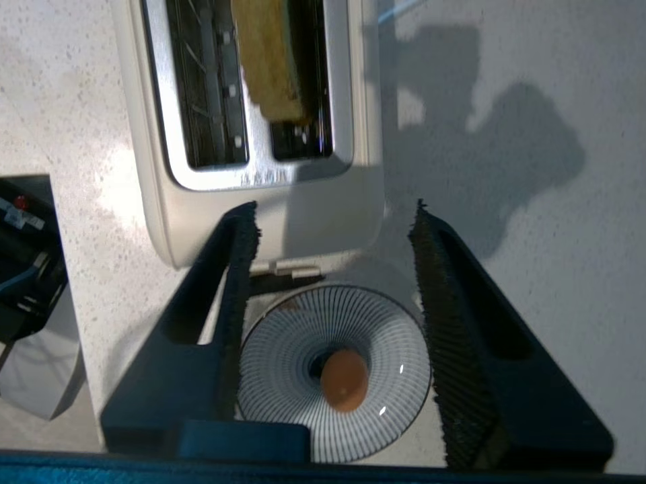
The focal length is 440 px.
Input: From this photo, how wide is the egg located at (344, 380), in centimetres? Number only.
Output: 4.0
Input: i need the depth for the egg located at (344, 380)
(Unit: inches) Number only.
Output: 14.4
